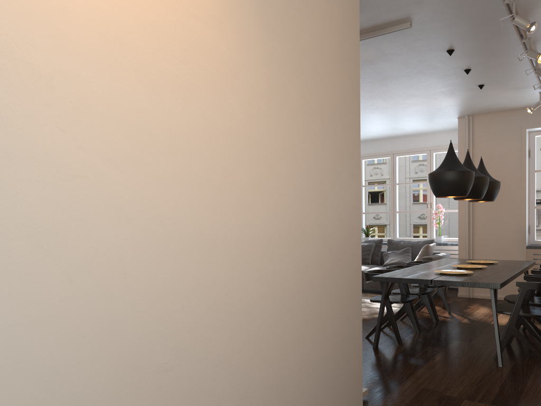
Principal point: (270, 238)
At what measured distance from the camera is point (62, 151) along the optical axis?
1227mm

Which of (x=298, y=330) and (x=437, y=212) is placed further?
(x=437, y=212)

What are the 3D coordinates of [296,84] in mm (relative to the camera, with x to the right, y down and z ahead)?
(122, -713, 2174)

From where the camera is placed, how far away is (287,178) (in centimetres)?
211

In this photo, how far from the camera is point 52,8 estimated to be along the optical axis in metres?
1.20

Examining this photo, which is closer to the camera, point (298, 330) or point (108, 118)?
point (108, 118)

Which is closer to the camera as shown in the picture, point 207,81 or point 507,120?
point 207,81

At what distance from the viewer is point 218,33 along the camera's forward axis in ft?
5.67

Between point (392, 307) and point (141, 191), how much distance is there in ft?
18.0

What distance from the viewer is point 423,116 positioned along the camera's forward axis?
7.10 meters

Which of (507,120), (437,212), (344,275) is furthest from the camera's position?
(437,212)

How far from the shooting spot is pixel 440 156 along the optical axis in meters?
60.3

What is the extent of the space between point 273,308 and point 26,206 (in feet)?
3.74

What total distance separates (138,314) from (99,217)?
0.32 metres

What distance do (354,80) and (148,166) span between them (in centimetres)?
164

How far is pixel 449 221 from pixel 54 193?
6257 centimetres

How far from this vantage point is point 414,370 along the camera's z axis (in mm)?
3714

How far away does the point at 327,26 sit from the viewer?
7.92ft

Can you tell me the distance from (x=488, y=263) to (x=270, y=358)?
431 cm

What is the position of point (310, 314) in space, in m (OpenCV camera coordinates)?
(0.20, 0.38, 2.29)

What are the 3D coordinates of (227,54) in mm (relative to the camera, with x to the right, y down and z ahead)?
(-161, -697, 1772)

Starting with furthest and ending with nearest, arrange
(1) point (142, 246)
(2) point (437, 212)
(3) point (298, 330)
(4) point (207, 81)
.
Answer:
(2) point (437, 212)
(3) point (298, 330)
(4) point (207, 81)
(1) point (142, 246)

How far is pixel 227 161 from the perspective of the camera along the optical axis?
5.83ft
